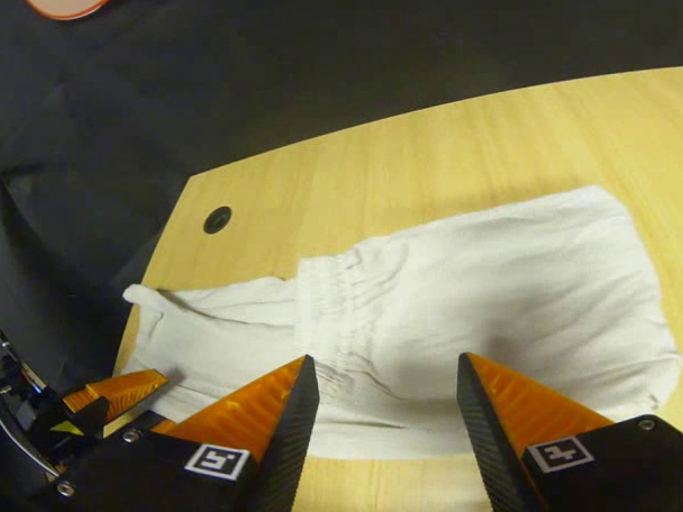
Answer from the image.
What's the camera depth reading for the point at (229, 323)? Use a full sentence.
The distance from the camera to the point at (229, 323) comes out to 35.4 centimetres.

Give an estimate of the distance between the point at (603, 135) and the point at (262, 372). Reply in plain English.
Straight-line distance, the point at (603, 135) to the point at (262, 372): 44.4 centimetres.

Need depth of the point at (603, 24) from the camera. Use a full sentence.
The depth of the point at (603, 24) is 24.5 centimetres.

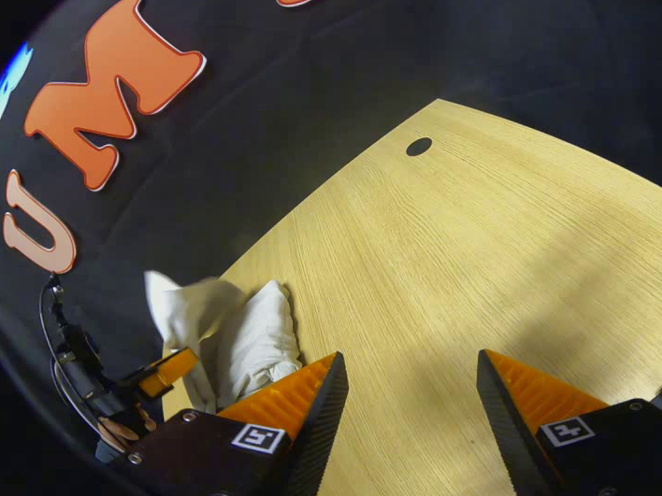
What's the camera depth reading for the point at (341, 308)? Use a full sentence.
The distance from the camera to the point at (341, 308) comes out to 39.2 centimetres.

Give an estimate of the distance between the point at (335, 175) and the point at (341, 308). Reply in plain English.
Straight-line distance, the point at (335, 175) to the point at (341, 308): 35.8 centimetres.

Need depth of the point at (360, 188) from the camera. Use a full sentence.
The depth of the point at (360, 188) is 52.9 centimetres.

